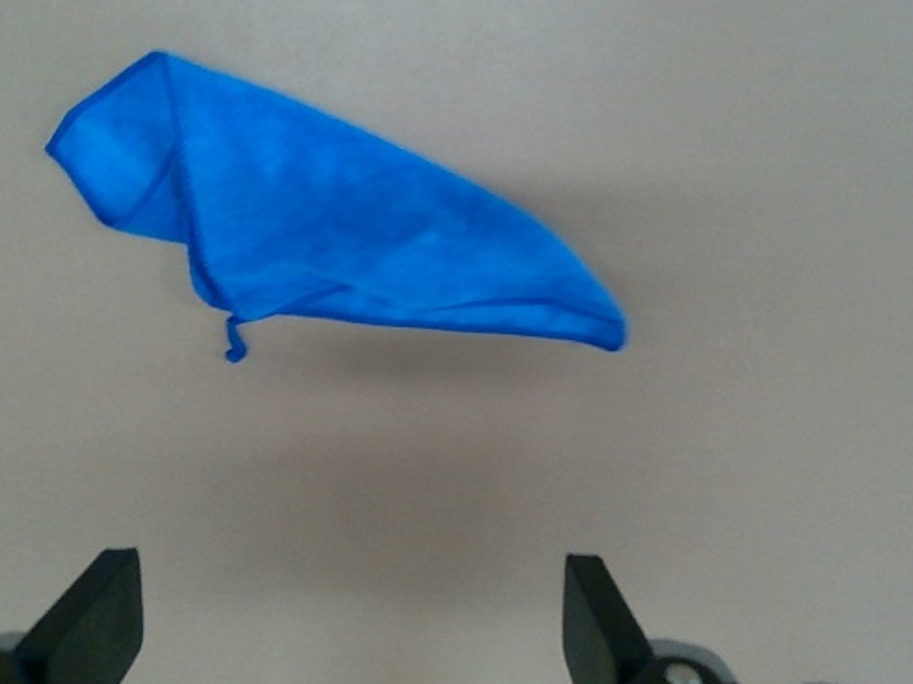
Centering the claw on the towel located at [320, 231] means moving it 0.04 m to the left and 0.07 m up.
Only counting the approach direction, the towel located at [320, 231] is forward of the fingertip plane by 0.30 m.
